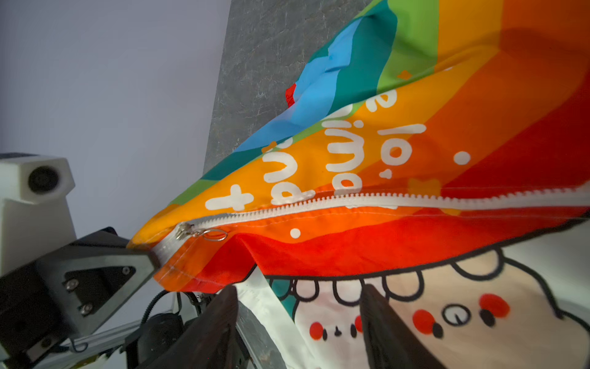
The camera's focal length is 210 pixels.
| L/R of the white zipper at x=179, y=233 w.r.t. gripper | Left. |
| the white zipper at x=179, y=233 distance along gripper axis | 0.07 m. |
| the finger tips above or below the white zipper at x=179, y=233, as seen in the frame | Below. |
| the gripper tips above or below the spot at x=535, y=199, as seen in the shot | Below. |
